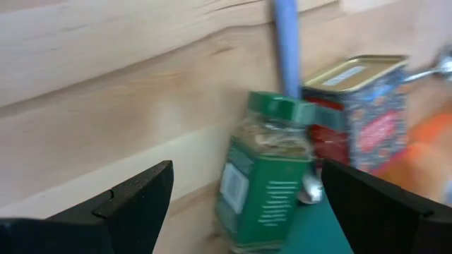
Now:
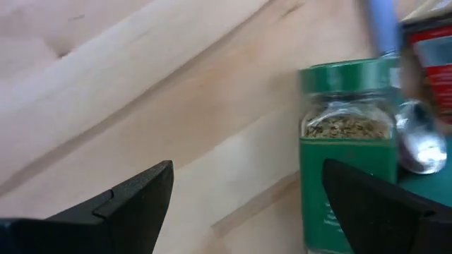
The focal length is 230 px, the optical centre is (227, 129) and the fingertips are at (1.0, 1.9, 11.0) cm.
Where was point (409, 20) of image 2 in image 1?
[308, 87]
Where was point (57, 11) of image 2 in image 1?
out of view
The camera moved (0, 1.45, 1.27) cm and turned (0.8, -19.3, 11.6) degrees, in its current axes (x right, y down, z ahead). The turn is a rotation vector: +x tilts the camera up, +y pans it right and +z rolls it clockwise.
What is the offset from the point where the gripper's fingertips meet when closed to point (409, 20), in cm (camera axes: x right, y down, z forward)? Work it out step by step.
Same point in image 1: (308, 87)
Lens distortion: small
Without the rotation = (308, 87) rotated by (-0.8, 19.3, -11.6) degrees = (397, 55)
Disparity in y = 55 - 20 = 35 px
Pixels from centre = 55 - 129 = -74 px
Depth = (focal length * move down - pixels from centre * move ahead) / disparity = (230 * 1.45 - (-74) * 1.27) / 35 = (333.5 - (-93.98)) / 35 = 427.48 / 35 = 12.2 cm
Right of the camera = (x - centre x) * depth / focal length = (409 - 227) * 12.2 / 230 = 9.7 cm
Down from the camera = (y - centre y) * depth / focal length = (20 - 129) * 12.2 / 230 = -5.8 cm
From the fingertips = (right, down, depth) - fingertips = (9.7, -5.8, 12.2) - (1.0, 1.9, 11.0) = (8.7, -7.7, 1.2) cm
If I closed now, would that point be between the fingertips? no
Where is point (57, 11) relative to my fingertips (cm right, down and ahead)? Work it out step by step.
Same point in image 1: out of view, so can't triangulate
Depth by eye ~ 10.7 cm
Right of the camera ~ -8.1 cm
Down from the camera ~ -5.6 cm
From the fingertips = (right, down, depth) - fingertips = (-8.1, -5.6, 10.7) - (1.0, 1.9, 11.0) = (-9.1, -7.5, -0.3) cm
If I closed now, would that point be between the fingertips? no
